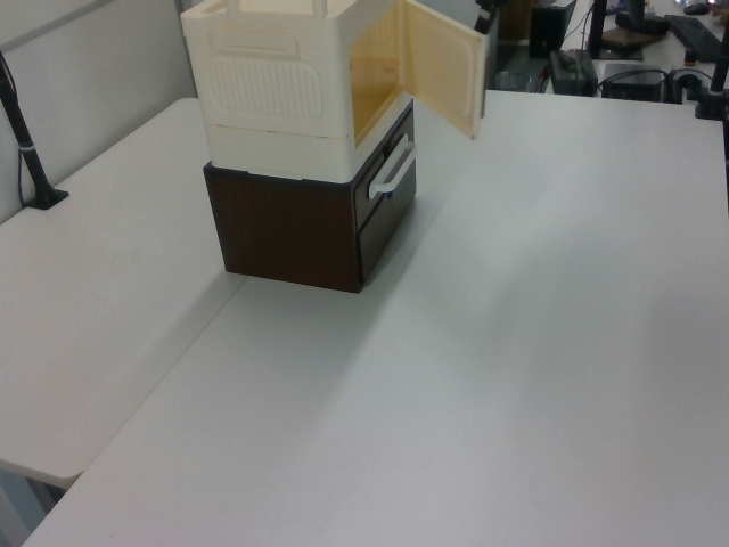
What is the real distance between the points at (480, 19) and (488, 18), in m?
0.012
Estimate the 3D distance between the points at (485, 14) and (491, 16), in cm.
1.0
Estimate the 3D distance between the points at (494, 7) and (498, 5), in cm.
1.4
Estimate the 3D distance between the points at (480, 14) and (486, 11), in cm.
1.2
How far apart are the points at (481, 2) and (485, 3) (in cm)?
0.8
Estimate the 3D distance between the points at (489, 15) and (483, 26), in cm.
1.8
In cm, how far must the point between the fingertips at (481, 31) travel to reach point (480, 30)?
0.8
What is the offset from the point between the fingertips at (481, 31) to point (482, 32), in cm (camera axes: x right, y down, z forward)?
0.0, 0.5, -0.8
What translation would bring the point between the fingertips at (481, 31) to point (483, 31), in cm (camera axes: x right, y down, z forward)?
0.2, 0.3, -1.0
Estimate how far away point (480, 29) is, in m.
1.079
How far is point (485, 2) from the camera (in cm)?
103.7
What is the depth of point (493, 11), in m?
1.059
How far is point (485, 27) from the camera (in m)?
1.079
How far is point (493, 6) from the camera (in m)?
1.049
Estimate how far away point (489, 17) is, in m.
1.069
